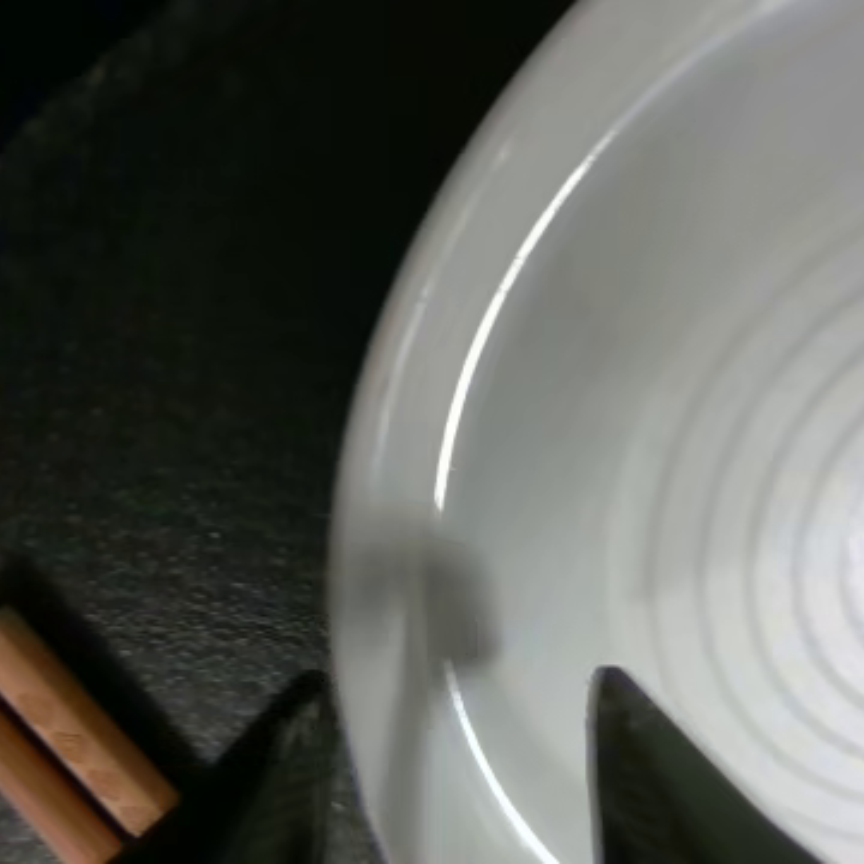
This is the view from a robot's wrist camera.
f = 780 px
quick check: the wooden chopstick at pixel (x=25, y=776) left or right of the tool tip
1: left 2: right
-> 1
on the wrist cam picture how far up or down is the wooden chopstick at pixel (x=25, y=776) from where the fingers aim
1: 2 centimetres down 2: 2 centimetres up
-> 1
